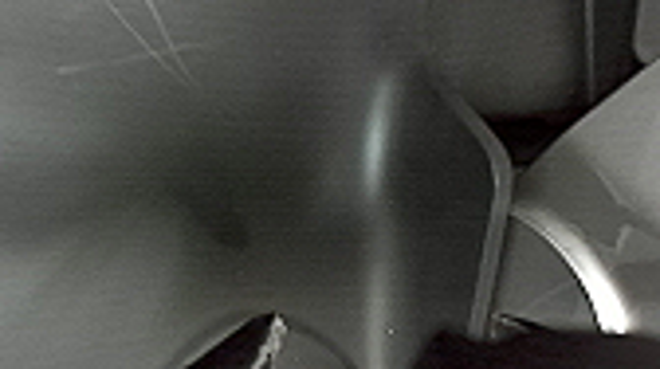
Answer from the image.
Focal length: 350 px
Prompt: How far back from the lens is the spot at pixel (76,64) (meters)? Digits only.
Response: 0.109

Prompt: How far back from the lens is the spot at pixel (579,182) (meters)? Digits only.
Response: 0.130

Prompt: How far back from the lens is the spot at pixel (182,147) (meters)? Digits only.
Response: 0.126

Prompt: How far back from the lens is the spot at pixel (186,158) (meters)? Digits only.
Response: 0.128

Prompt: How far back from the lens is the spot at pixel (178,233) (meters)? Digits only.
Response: 0.130

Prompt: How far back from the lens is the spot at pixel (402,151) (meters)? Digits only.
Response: 0.156

